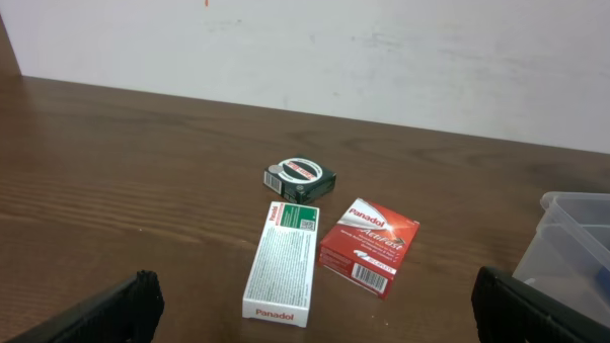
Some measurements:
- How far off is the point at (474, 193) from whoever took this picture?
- Approximately 44.4 centimeters.
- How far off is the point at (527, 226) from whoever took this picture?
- Approximately 39.6 centimeters.
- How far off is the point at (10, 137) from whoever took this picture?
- Approximately 43.6 centimeters.
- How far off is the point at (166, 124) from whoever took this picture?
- Approximately 51.1 centimeters.
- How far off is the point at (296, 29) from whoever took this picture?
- Approximately 53.0 centimeters.
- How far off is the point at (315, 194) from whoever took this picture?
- Approximately 38.6 centimeters.
